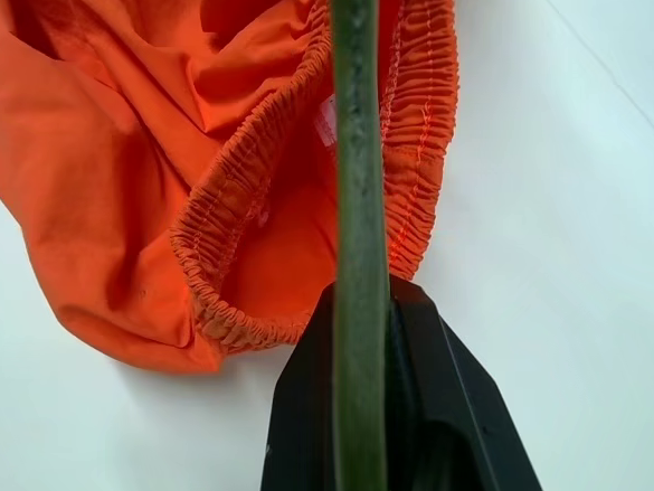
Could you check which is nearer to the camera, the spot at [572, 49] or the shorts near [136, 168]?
the shorts near [136, 168]

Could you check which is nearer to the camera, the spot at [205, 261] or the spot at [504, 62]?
the spot at [205, 261]

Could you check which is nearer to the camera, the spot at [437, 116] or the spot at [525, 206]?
the spot at [437, 116]

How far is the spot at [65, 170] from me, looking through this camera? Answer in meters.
0.132 meters

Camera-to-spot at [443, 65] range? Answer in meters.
0.117 meters

